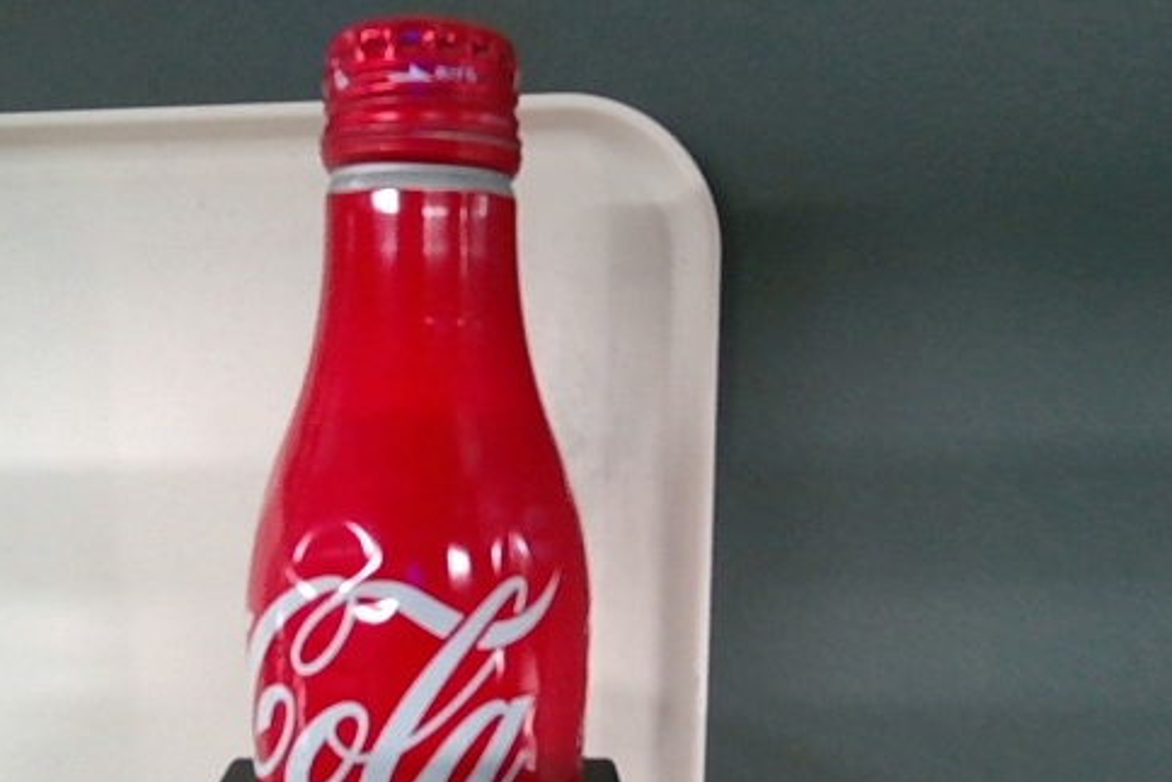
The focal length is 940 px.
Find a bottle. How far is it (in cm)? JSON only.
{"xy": [417, 582], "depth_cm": 11.4}
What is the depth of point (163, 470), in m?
0.235
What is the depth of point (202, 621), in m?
0.237
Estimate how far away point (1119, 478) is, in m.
0.211
